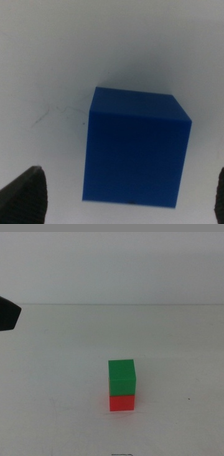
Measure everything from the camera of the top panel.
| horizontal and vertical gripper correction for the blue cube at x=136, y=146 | Right 0.2 centimetres, then up 0.7 centimetres |
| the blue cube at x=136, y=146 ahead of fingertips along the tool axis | 2.3 centimetres |
